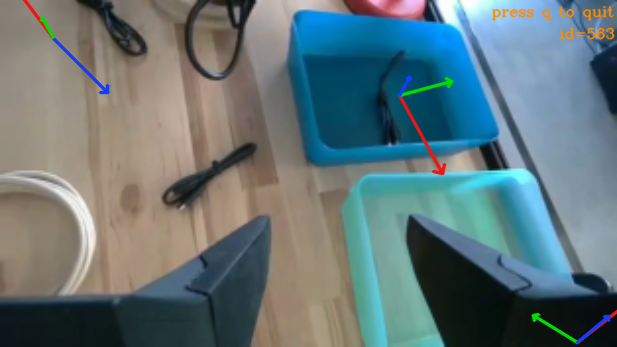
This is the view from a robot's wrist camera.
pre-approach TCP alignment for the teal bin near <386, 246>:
Right 75 millimetres, then down 160 millimetres
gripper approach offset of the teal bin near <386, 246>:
229 millimetres
